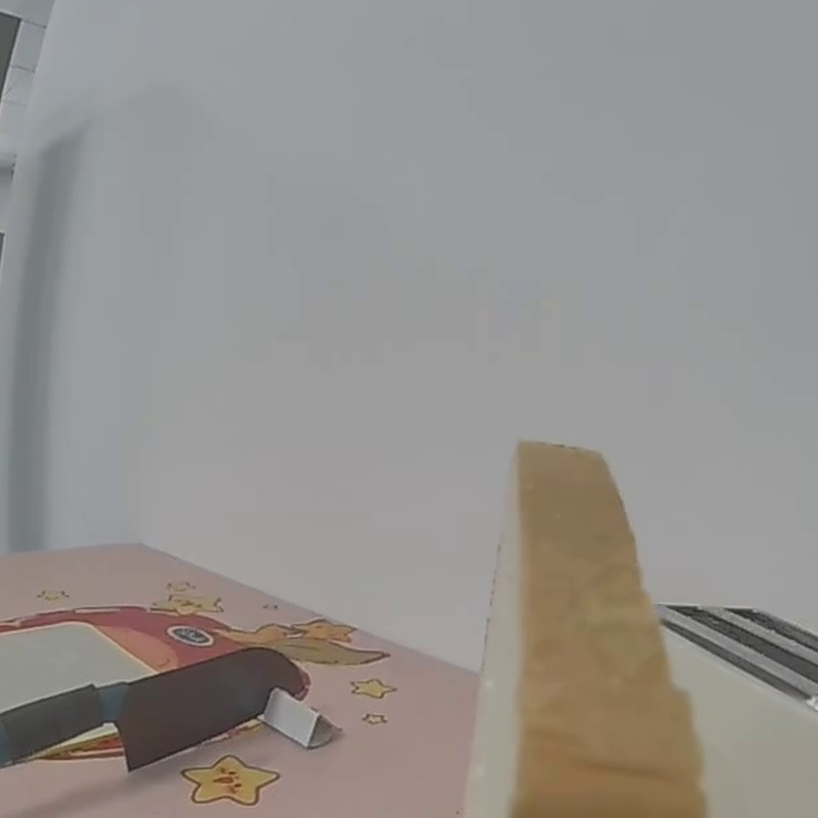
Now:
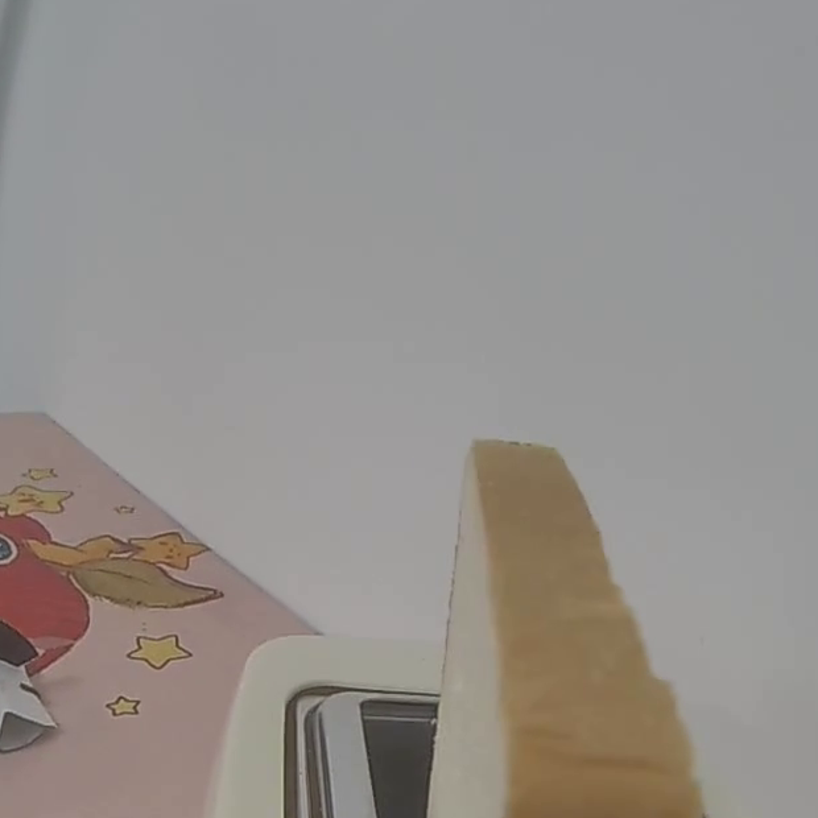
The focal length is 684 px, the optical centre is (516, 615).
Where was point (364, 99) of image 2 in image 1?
[480, 299]
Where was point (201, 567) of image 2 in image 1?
[360, 639]
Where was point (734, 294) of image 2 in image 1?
[751, 417]
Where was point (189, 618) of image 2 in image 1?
[378, 668]
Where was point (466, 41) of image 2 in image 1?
[556, 264]
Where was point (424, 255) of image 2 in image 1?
[544, 404]
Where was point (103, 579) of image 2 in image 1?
[294, 650]
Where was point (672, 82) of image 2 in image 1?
[700, 297]
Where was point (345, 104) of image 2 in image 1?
[463, 301]
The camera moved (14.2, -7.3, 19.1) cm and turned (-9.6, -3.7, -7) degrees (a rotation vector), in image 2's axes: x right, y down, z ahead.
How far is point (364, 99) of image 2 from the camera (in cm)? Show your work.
In image 1: (480, 299)
Lens distortion: too large to triangulate
Depth ≈ 36.3 cm
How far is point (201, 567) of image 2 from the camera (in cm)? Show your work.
In image 1: (360, 639)
Lens distortion: too large to triangulate
Depth ≈ 52.5 cm
